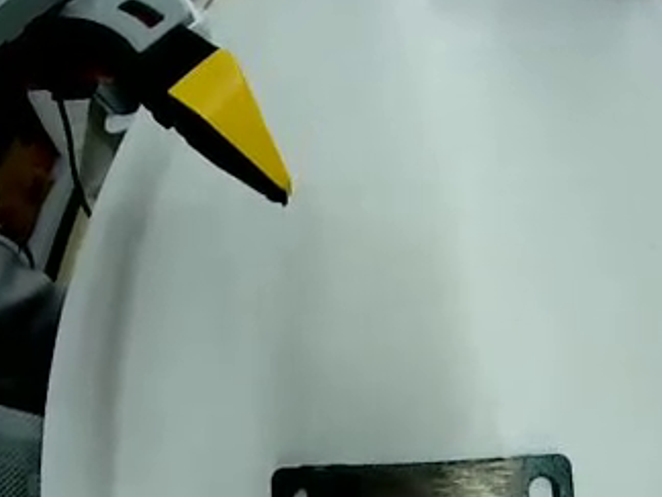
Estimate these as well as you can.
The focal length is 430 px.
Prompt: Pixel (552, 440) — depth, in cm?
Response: 16.1 cm

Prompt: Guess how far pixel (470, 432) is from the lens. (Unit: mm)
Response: 172 mm

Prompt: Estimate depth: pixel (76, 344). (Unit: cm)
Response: 25.4 cm

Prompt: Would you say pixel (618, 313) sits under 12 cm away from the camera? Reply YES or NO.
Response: NO

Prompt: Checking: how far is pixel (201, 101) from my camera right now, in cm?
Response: 11.0 cm

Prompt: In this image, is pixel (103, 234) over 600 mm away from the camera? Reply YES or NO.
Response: NO

